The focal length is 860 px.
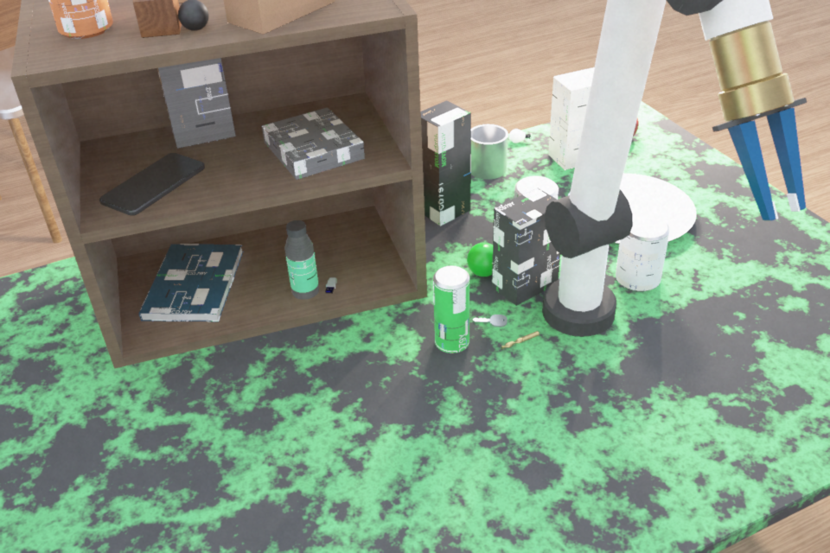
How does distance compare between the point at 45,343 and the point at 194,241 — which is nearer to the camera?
the point at 45,343

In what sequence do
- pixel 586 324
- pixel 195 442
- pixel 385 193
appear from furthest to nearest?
pixel 385 193 → pixel 586 324 → pixel 195 442

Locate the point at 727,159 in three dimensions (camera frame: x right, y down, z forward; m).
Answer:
(0.627, -0.235, 1.728)

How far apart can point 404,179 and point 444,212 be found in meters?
0.31

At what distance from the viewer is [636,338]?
4.361 feet

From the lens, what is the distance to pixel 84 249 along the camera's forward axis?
46.57 inches

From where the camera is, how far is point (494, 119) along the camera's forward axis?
3.21m

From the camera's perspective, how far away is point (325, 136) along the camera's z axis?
1291 millimetres

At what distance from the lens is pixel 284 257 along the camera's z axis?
1.50 metres

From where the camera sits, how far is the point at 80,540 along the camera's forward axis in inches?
42.46

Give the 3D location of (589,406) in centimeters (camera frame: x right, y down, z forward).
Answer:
(24.7, 18.5, 122.3)

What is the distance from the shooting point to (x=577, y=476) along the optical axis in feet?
3.70

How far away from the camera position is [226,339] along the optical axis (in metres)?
1.35

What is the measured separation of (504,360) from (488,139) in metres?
0.59

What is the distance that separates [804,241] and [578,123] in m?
0.46

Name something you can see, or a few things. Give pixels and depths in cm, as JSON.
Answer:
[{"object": "phone", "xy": [151, 184], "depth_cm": 124.6}, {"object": "ball", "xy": [481, 259], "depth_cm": 142.5}]

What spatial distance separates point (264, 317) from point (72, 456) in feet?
1.15

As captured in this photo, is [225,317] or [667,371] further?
[225,317]
